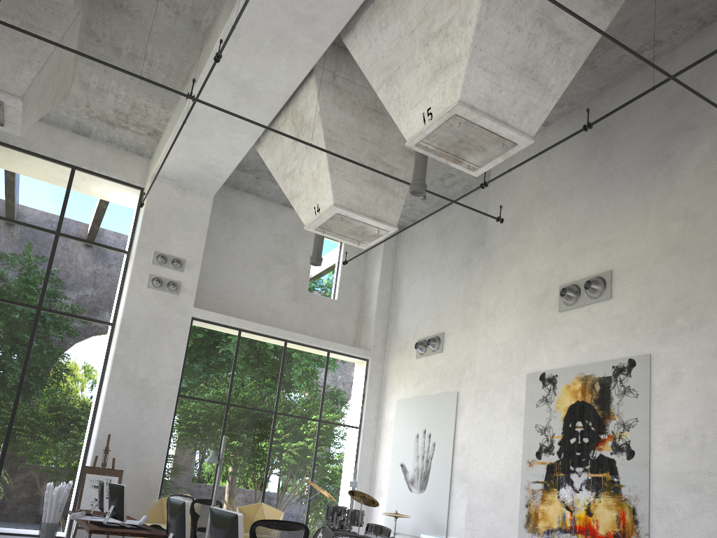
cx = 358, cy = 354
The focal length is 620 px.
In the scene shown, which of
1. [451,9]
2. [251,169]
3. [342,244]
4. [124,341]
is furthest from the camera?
[342,244]

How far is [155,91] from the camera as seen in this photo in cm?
1179

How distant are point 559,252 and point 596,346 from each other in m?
1.98

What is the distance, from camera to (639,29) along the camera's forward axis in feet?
29.5

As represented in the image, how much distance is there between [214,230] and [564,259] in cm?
840

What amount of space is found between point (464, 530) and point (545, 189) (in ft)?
21.4

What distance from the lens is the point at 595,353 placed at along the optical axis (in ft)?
30.6

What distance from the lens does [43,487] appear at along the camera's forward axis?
26.8 m

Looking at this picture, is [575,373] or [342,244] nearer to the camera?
[575,373]

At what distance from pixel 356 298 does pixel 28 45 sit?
9904 mm

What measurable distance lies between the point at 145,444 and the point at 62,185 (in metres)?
19.0

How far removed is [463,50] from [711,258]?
13.7 feet

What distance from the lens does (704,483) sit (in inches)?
294

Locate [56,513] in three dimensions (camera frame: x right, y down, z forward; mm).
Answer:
(-5716, 2998, 11635)

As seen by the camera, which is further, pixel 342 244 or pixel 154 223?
pixel 342 244

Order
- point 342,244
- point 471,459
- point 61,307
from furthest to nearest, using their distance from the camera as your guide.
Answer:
point 61,307, point 342,244, point 471,459

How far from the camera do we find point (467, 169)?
27.2 ft

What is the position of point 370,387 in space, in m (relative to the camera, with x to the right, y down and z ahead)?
(0.31, 0.83, 15.43)

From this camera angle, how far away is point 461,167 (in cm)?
826

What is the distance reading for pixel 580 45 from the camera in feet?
23.4

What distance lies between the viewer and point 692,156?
8570 mm

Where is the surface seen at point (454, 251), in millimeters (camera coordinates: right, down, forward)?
(2189, -2369, 14088)

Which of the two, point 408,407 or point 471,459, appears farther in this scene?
point 408,407
